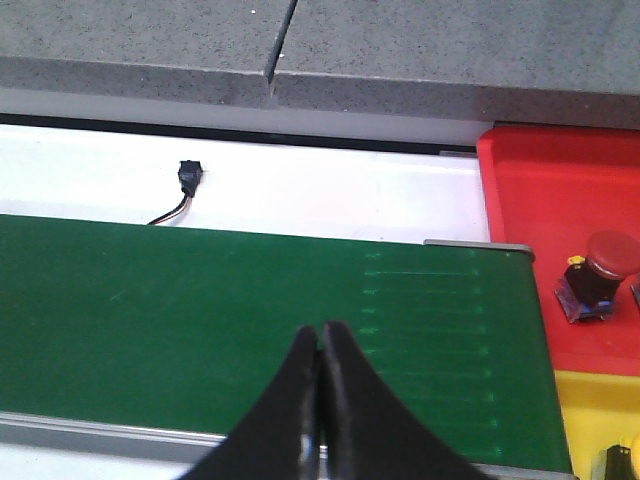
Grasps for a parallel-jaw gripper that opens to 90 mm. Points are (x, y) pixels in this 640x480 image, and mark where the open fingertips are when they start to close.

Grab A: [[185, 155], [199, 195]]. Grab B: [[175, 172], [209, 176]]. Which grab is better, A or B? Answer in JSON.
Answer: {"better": "B", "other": "slips"}

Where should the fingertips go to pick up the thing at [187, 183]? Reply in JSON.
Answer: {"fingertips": [[163, 172], [221, 176]]}

